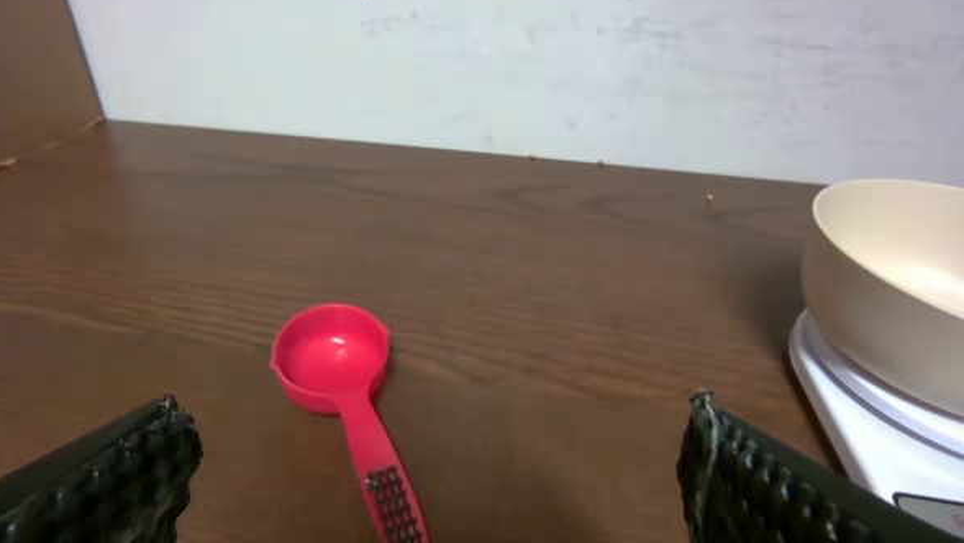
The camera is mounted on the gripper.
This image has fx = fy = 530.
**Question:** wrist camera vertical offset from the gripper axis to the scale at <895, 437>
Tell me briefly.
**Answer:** That's 13.0cm down, gripper frame.

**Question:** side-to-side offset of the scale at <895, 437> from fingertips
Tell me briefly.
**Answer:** 22.9cm right, approximately.

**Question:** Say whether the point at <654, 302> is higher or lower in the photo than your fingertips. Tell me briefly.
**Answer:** The point at <654, 302> is higher in the photo.

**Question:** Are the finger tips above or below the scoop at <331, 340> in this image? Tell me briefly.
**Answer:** In the image, the finger tips are below the scoop at <331, 340>.

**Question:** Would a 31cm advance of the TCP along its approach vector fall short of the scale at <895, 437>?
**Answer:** Nope.

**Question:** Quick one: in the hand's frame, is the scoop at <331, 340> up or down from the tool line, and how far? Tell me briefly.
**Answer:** Shift 12.1cm down.

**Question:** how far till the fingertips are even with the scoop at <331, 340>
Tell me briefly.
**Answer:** Looks like 19.6cm.

